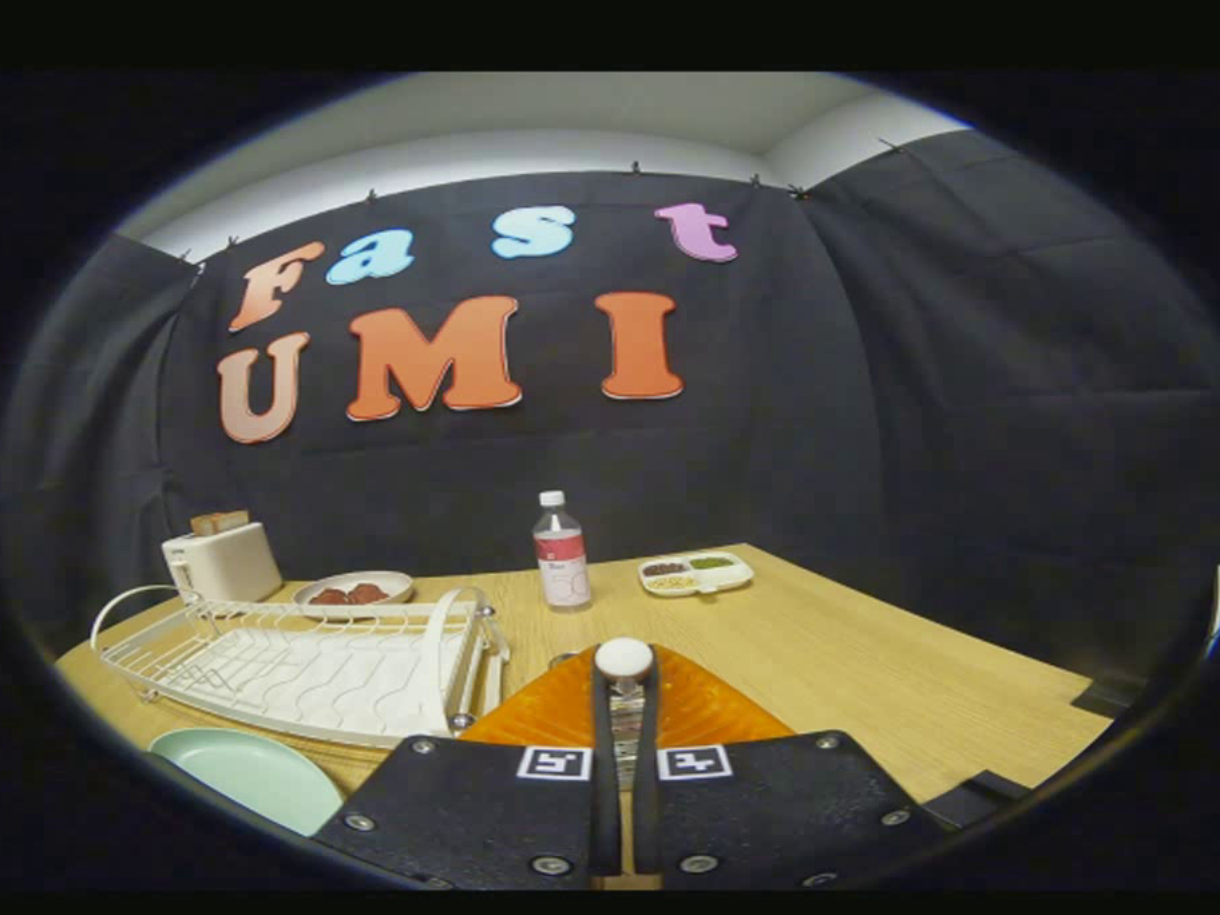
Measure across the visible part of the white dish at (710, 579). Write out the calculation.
True size ~ 15.7 cm
Edge pixels: (640, 578), (749, 568)
Size in pixels = sqrt((749 - 640)**2 + (578 - 568)**2) = 109 px
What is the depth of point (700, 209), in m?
0.775
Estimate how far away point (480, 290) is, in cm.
73.1
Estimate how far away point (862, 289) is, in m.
0.762
